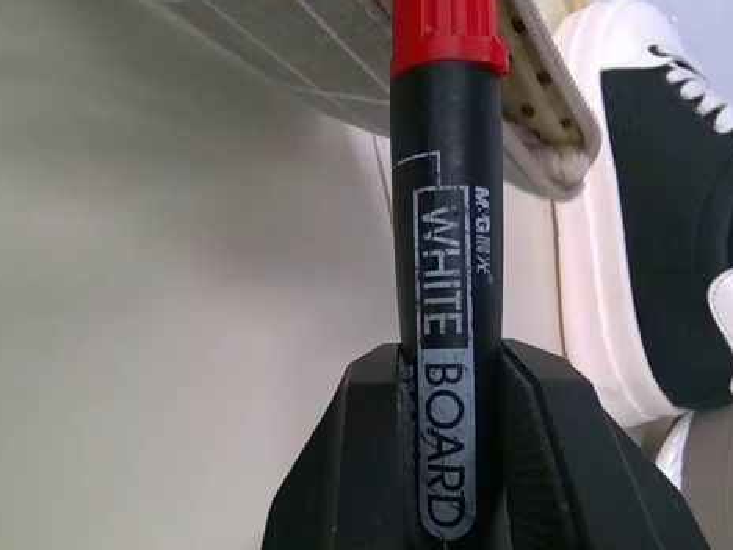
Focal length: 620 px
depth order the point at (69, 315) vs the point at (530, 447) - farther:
point at (69, 315)
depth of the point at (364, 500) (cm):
6.1
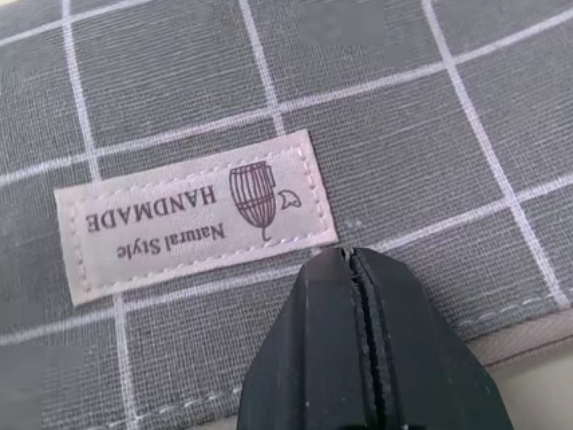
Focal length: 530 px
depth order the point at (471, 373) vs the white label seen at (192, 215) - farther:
white label seen at (192, 215)
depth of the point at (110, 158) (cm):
11.2
